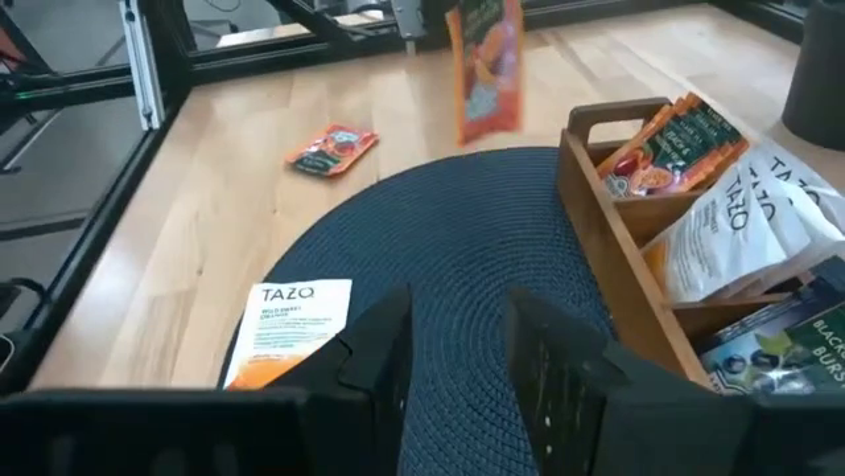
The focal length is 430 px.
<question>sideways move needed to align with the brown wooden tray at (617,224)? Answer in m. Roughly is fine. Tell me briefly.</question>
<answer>Approximately 0.10 meters to the right.</answer>
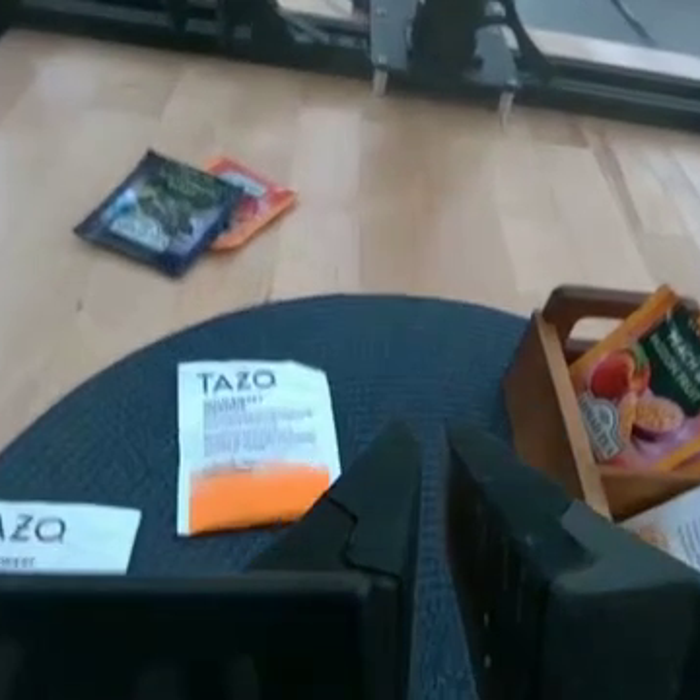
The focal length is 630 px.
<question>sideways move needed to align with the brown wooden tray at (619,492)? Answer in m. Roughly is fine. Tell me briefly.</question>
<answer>Approximately 0.08 meters to the right.</answer>
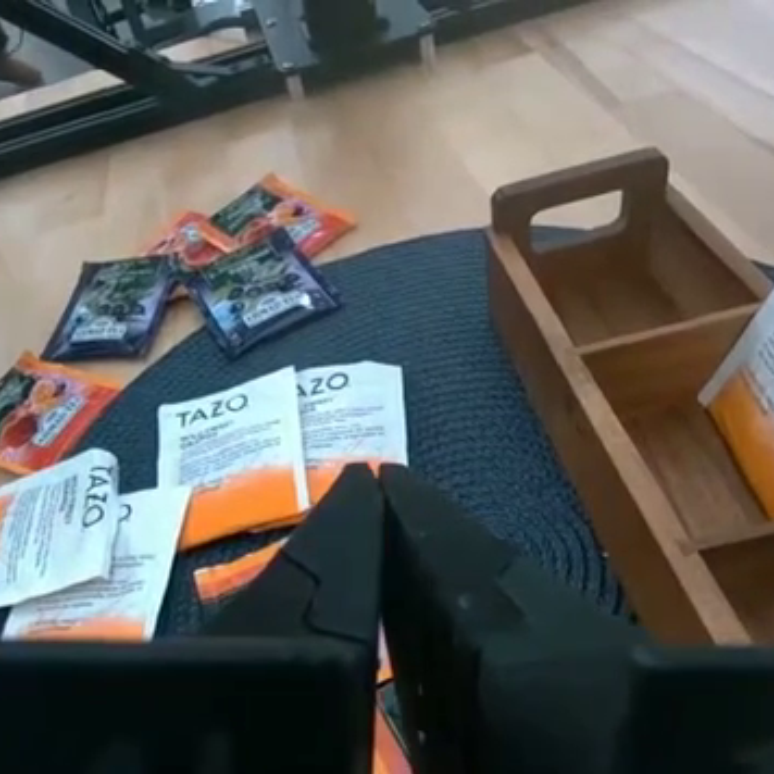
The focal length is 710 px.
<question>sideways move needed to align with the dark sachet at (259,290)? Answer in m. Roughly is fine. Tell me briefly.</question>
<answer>Approximately 0.04 meters to the left.</answer>
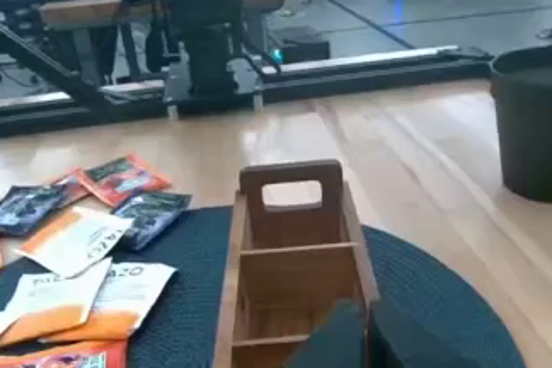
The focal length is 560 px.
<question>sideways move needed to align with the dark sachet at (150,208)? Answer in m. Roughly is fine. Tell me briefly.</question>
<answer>Approximately 0.15 meters to the left.</answer>
